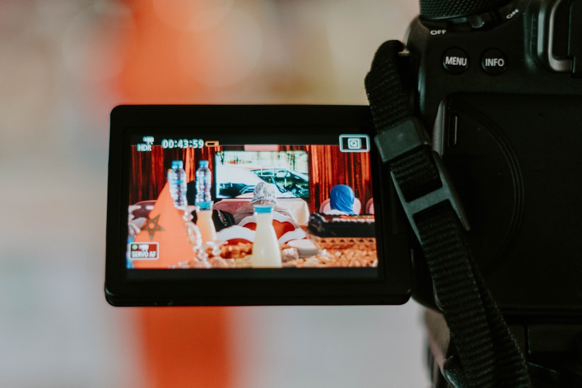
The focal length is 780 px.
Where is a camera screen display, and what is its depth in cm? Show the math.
Pixel: (249, 207)
Opposite edges: (110, 194), (405, 233)
Apparent size = √((405 − 110)² + (233 − 194)²) = 298 px
Real size ≈ 7.7 cm
Depth = focal length × real size / apparent size = 780 × 7.7 / 298 = 20.2 cm
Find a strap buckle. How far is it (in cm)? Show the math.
Pixel: (407, 145)
Opposite edges: (393, 127), (465, 230)
Apparent size = √((465 − 393)² + (230 − 127)²) = 126 px
Real size ≈ 3.0 cm
Depth = focal length × real size / apparent size = 780 × 3.0 / 126 = 18.6 cm
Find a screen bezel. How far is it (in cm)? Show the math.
Pixel: (249, 277)
Opposite edges: (110, 187), (408, 249)
Apparent size = √((408 − 110)² + (249 − 187)²) = 304 px
Real size ≈ 7.8 cm
Depth = focal length × real size / apparent size = 780 × 7.8 / 304 = 20.0 cm
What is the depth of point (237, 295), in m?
0.199
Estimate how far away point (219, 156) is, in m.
0.204
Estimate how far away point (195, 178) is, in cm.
20.4
